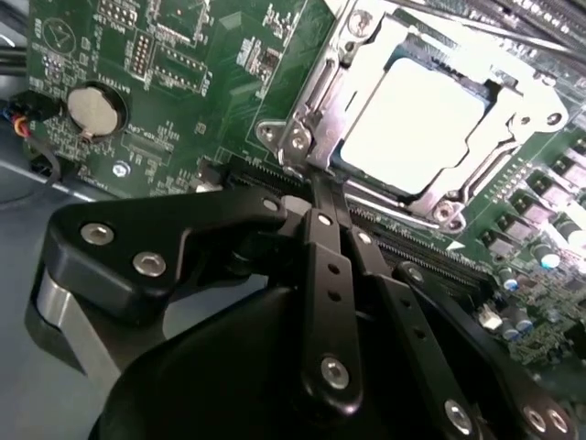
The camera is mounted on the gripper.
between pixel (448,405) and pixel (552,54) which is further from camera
That's pixel (552,54).
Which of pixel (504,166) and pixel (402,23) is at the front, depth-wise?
Pixel (402,23) sits closer.
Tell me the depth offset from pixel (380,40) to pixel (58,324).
Around -1.8 in, I think.
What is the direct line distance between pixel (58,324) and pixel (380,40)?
About 4.8 in, straight-line.
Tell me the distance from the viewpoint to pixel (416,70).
Depth: 4.8 in.
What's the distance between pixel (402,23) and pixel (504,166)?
About 2.9 in, straight-line.
